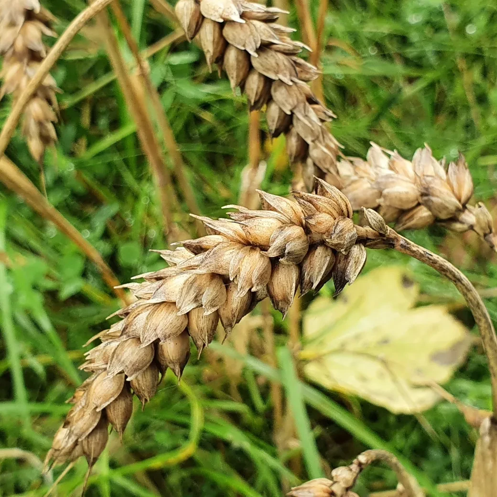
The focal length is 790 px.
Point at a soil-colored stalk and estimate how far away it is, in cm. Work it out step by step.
Position in the image: (140, 122)
Edge pixels: (102, 13), (173, 231)
Span in the image = sqrt((173 - 102)**2 + (231 - 13)**2) = 229 px
Physical span ~ 7.6 cm
Distance = focal length * physical span / span in the image = 790 * 7.6 / 229 = 26.2 cm
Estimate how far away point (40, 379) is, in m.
0.331
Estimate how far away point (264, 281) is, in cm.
17.4
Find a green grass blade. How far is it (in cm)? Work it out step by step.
Position in the image: (299, 413)
Edge pixels: (282, 347), (316, 477)
Span in the image = sqrt((316 - 282)**2 + (477 - 347)**2) = 134 px
Physical span ~ 4.3 cm
Distance = focal length * physical span / span in the image = 790 * 4.3 / 134 = 25.4 cm
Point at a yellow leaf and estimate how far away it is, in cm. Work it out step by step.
Position in the image: (382, 342)
Edge pixels: (303, 327), (464, 357)
Span in the image = sqrt((464 - 303)**2 + (357 - 327)**2) = 164 px
Physical span ~ 6.6 cm
Distance = focal length * physical span / span in the image = 790 * 6.6 / 164 = 31.8 cm
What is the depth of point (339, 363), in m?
0.313
